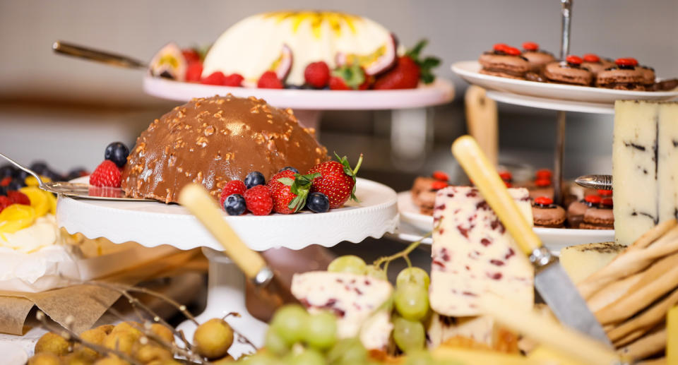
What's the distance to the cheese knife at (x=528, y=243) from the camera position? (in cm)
74.4 centimetres
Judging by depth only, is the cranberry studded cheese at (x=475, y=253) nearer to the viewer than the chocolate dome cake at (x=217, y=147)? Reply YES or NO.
YES
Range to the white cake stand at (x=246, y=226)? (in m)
0.878 metres
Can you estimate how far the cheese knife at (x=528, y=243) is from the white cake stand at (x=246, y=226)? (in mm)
252 millimetres
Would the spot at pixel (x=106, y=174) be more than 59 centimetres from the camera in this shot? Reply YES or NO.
YES
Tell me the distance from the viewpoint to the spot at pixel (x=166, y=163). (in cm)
97.3 centimetres
